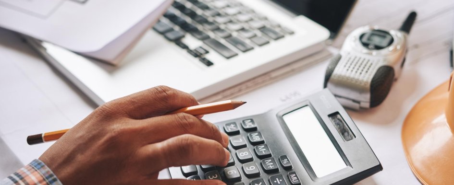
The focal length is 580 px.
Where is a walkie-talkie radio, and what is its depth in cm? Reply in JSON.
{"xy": [368, 65], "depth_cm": 51.6}
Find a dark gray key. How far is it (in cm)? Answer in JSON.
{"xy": [220, 48], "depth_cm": 57.0}
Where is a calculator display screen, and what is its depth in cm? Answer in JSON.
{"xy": [314, 141], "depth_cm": 46.0}
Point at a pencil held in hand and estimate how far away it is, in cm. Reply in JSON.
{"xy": [186, 109], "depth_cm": 44.0}
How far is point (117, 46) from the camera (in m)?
0.56
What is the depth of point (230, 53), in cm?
56.0
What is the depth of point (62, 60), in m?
0.57
